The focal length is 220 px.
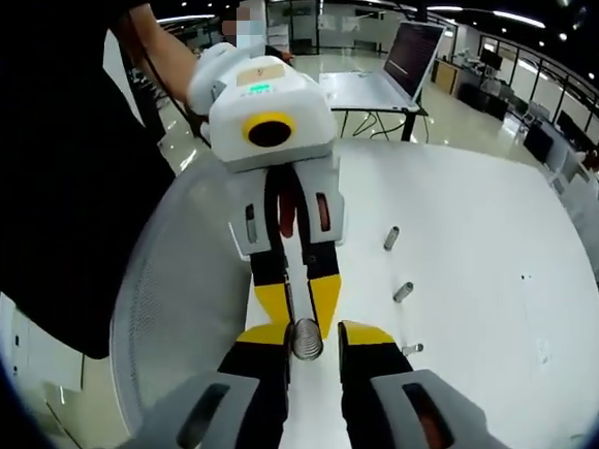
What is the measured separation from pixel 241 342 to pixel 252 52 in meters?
0.16

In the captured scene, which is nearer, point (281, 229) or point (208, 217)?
point (281, 229)

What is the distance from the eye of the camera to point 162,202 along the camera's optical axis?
27.2 centimetres

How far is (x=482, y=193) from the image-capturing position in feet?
1.47

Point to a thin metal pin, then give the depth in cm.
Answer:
(403, 292), 27.9 cm

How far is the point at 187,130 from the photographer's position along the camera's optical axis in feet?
8.29

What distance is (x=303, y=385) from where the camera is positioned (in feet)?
0.80

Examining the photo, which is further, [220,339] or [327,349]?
[220,339]

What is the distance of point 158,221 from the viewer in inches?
10.35

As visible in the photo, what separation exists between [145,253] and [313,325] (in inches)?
9.41

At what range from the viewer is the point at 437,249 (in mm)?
361

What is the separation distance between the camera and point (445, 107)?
2710 millimetres

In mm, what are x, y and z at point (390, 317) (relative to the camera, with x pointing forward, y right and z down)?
(296, 140, 144)

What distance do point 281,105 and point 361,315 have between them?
12.05 inches

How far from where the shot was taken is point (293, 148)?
12.6cm

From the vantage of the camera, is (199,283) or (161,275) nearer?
(161,275)

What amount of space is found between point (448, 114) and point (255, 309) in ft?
12.40

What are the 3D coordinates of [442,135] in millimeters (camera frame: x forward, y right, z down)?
(2075, 1708, -1091)
